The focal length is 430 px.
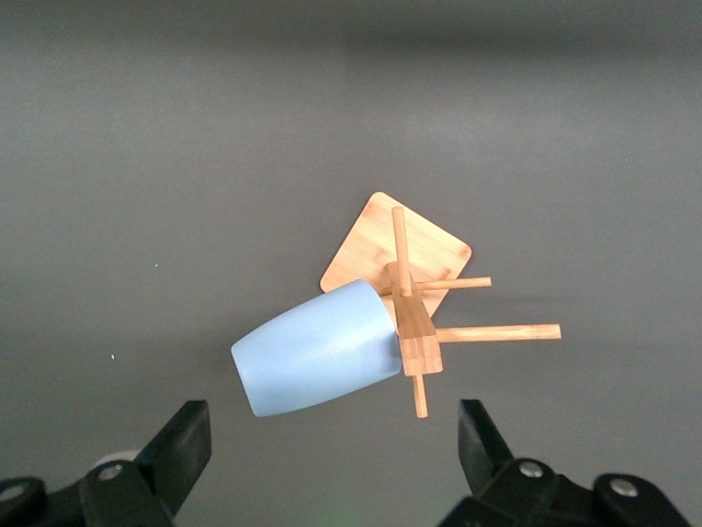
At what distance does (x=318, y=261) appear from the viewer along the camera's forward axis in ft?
2.002

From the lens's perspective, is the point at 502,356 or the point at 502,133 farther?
the point at 502,356

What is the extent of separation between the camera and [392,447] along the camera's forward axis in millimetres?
643

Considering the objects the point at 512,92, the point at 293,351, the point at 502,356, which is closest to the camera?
the point at 293,351

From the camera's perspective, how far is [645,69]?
560 millimetres

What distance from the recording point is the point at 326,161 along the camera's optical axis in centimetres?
59.2

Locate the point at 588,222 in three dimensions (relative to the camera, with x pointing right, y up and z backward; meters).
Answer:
(0.327, 0.060, -0.588)

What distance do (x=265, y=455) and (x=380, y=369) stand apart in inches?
17.56

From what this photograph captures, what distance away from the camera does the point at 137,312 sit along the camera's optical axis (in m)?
0.632

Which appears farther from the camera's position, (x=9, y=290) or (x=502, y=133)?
(x=9, y=290)

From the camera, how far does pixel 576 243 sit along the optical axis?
0.592 metres

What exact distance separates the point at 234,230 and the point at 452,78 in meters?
0.368

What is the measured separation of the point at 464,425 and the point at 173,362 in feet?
1.950

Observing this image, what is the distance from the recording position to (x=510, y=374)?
0.620 metres

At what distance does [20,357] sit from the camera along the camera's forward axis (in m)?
0.649

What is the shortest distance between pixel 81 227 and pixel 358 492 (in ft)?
1.892

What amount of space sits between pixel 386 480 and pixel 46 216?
645 millimetres

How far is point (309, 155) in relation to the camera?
592 mm

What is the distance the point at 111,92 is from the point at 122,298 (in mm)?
294

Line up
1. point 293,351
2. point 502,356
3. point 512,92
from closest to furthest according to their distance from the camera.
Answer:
point 293,351, point 512,92, point 502,356

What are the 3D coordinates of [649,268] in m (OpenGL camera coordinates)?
(0.416, -0.005, -0.592)

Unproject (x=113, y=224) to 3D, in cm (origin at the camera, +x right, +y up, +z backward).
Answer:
(-35.2, 5.9, -61.6)

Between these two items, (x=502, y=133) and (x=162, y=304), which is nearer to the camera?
(x=502, y=133)
